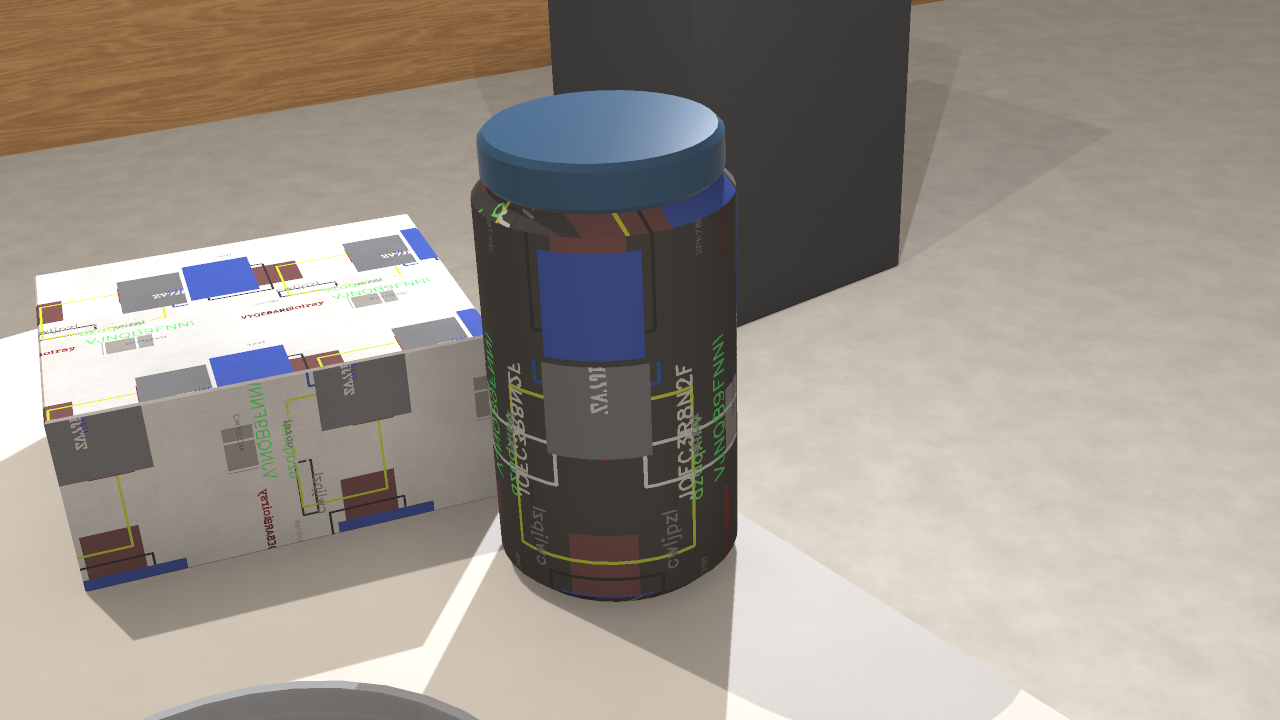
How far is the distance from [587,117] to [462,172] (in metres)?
2.409

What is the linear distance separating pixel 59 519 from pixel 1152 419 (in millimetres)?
1605

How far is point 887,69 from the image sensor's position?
217.0 cm

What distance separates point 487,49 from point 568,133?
3035 mm

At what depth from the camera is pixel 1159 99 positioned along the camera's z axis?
3074mm

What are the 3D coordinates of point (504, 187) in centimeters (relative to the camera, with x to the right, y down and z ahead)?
(-3.9, -4.9, 42.1)

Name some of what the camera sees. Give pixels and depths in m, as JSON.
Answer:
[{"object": "box", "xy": [259, 396], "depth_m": 0.484}]

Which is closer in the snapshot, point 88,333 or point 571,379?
point 571,379

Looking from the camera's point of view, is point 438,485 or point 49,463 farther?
point 49,463

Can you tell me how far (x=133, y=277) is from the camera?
1.842 feet

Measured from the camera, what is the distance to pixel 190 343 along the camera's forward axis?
1.665 feet

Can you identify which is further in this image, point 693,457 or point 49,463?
point 49,463

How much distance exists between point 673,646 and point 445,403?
121 mm

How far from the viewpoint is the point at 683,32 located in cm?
193.2

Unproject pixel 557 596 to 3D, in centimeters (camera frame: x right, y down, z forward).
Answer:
(-2.7, 7.7, 47.9)

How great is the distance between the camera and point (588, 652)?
0.453m

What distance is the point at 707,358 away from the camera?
44.4 cm

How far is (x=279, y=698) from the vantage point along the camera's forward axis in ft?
1.270
